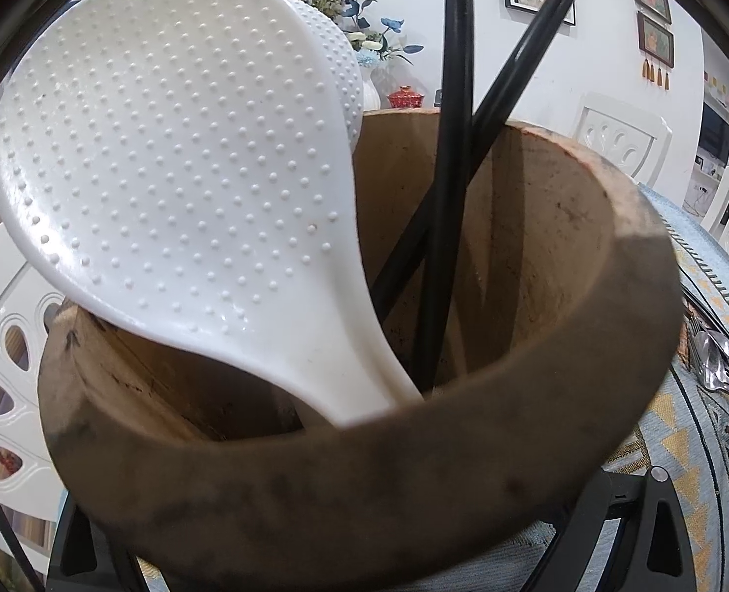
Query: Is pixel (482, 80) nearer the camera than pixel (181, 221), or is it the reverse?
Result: pixel (181, 221)
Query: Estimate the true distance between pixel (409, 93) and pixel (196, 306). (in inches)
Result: around 35.5 inches
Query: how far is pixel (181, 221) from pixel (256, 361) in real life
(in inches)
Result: around 1.1 inches
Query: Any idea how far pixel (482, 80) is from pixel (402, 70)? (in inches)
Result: around 10.3 inches
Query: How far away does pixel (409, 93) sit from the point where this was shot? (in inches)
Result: around 28.2 inches
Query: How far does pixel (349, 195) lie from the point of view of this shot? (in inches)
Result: around 1.9 inches
